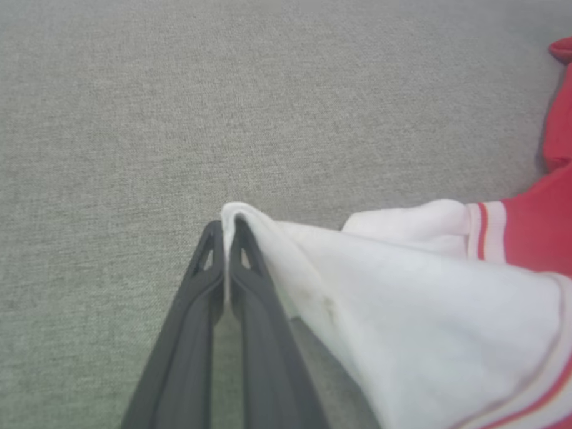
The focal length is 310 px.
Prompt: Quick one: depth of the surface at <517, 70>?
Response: 25.1 cm.

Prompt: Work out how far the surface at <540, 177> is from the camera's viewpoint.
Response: 19.0 cm.

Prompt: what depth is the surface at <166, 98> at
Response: 17.6 cm.

